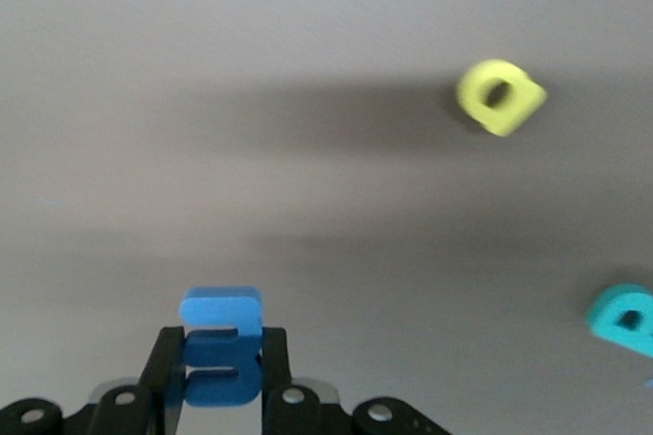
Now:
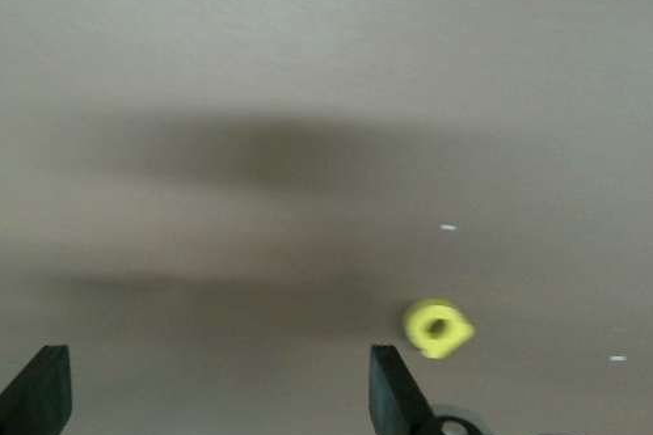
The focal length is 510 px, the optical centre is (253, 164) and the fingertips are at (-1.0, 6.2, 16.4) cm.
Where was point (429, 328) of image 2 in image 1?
[486, 97]
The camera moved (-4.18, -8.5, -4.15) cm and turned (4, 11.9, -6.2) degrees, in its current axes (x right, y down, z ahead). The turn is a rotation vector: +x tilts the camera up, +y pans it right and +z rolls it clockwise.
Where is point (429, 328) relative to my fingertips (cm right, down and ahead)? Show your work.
In image 1: (486, 97)
Lens distortion: small
Without the rotation = (486, 97) rotated by (-4, -11.9, 6.2) degrees = (370, 154)
Shift in y = 154 - 328 = -174 px
Pixels from centre = 154 - 164 = -10 px
Depth = (focal length * move down - pixels from centre * move ahead) / shift = (510 * (-8.5) - (-10) * (-4.15)) / (-174) = (-4335 - 41.5) / (-174) = -4376.5 / (-174) = 25.2 cm
Right of the camera = (x - centre x) * depth / focal length = (429 - 253) * 25.2 / 510 = 8.7 cm
Down from the camera = (y - centre y) * depth / focal length = (328 - 164) * 25.2 / 510 = 8.1 cm
From the fingertips = (right, down, depth) - fingertips = (8.7, 8.1, 25.2) - (-1.0, 6.2, 16.4) = (9.7, 1.9, 8.8) cm
Would closing now pinch that exact spot? no
